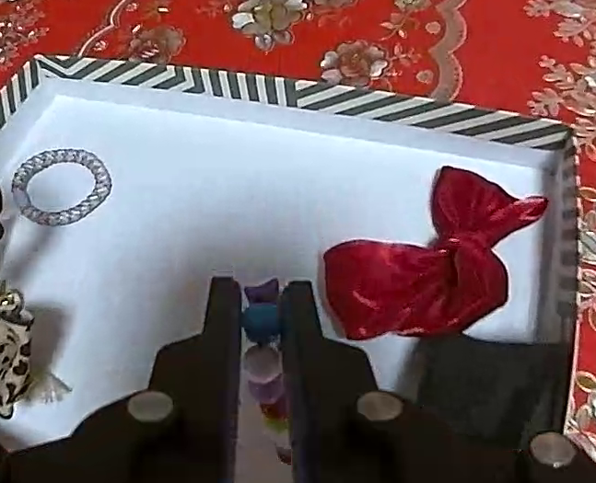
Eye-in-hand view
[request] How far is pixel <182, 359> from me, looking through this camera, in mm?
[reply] The estimated depth of pixel <182, 359> from the camera is 98 millimetres.
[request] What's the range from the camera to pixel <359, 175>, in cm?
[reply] From the lens, pixel <359, 175> is about 29.2 centimetres away.
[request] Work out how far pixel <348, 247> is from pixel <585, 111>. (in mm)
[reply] The actual distance between pixel <348, 247> and pixel <585, 111> is close to 179 millimetres.
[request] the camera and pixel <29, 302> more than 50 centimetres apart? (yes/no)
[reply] No
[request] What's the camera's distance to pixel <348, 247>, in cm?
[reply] The camera is separated from pixel <348, 247> by 25.0 centimetres.
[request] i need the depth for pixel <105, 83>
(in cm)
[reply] Seen from the camera, pixel <105, 83> lies at a depth of 33.1 centimetres.
